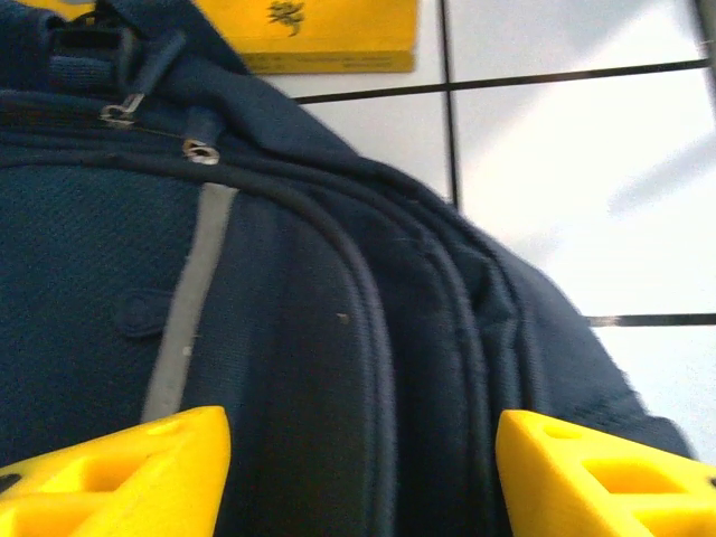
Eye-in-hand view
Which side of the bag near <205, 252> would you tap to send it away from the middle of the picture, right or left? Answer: right
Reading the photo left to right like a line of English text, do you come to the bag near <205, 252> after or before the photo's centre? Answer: before
